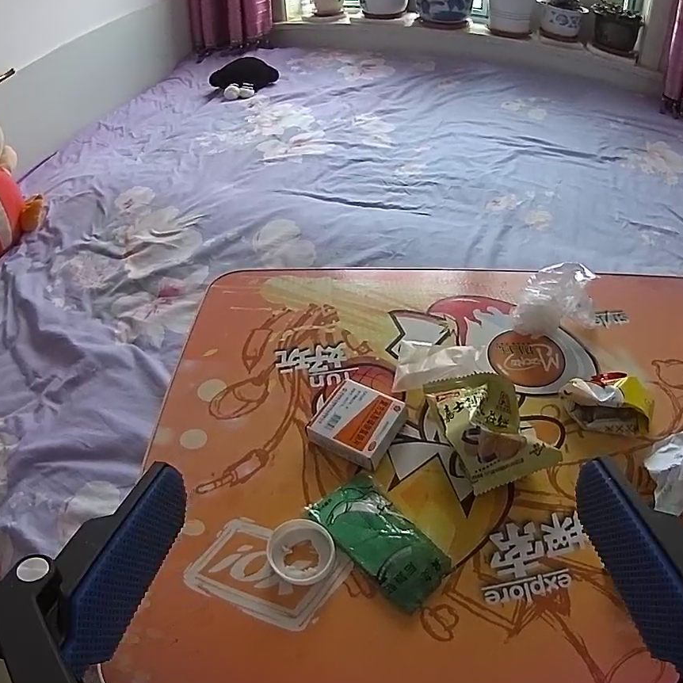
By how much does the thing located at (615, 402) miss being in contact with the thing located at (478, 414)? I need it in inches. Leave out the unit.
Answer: 1.5
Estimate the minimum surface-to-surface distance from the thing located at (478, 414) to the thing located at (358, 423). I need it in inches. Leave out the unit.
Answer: 0.7
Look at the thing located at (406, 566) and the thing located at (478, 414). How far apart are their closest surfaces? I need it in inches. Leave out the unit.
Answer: 1.6
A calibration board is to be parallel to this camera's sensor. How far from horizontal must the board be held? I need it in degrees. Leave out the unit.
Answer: 44
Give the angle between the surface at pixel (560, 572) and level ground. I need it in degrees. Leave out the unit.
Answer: 0
